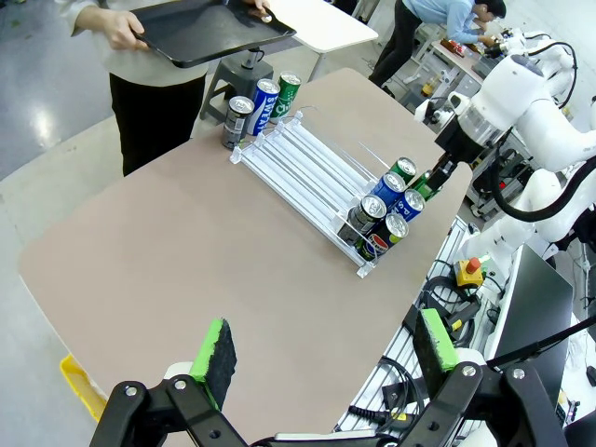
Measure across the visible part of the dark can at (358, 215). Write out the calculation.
Physical span ≈ 5.1 cm
Edges: (351, 208), (370, 228)
Apparent span = √((370 - 351)² + (228 - 208)²) = 28 px
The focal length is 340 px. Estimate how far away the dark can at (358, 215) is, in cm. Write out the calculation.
Distance = focal length × physical span / apparent span = 340 × 5.1 / 28 = 61.9 cm
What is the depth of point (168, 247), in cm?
56.4
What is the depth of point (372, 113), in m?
1.02
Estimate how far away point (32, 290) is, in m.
0.43
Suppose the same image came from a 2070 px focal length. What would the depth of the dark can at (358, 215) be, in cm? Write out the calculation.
Distance = focal length × physical span / apparent span = 2070 × 5.1 / 28 = 377.0 cm
